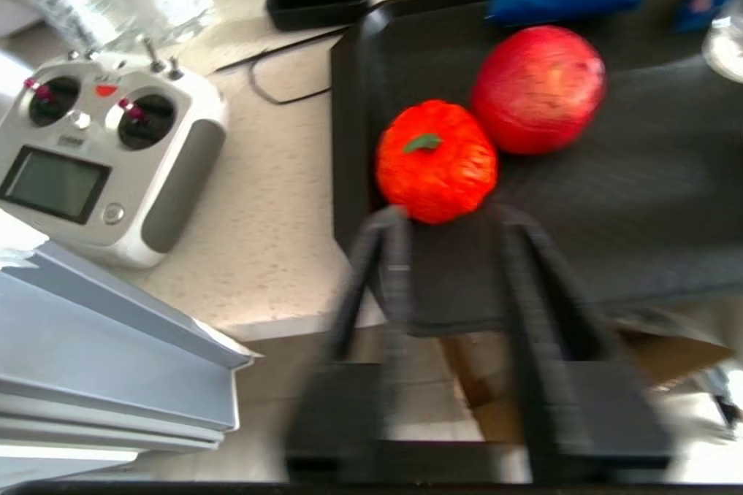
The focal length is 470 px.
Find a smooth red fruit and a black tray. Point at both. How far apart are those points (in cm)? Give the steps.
Smooth red fruit: pixel (539, 88), depth ≈ 30.5 cm
Black tray: pixel (633, 211), depth ≈ 32.7 cm
Gap in the image plane ≈ 10.6 cm
Depth gap = 32.7 − 30.5 = 2.2 cm
Straight-line distance = √(gap in the image plane² + depth gap²) = √(10.6² + 2.2²) = 10.8 cm
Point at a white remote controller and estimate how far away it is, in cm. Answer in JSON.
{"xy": [93, 152], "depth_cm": 35.8}
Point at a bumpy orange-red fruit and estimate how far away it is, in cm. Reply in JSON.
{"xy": [437, 161], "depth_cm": 29.9}
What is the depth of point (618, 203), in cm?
33.1
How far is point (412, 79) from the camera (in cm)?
40.3
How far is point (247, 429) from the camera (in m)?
1.134
